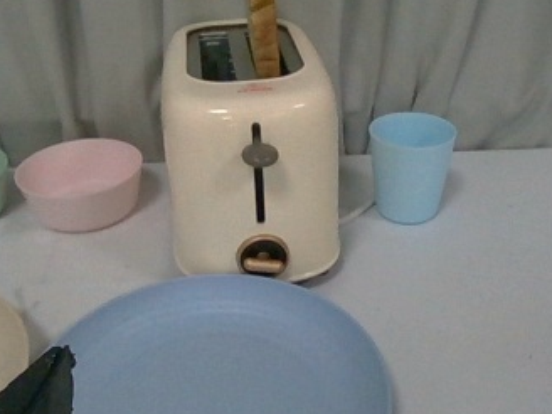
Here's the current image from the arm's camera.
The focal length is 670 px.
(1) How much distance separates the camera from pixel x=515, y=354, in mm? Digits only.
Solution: 478
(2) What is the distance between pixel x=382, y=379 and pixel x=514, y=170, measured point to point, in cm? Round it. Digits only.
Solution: 37
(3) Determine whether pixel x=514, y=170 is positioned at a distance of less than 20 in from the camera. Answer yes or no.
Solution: no
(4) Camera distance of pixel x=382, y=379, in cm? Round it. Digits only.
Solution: 43
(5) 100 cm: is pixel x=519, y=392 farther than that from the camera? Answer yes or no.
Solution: no
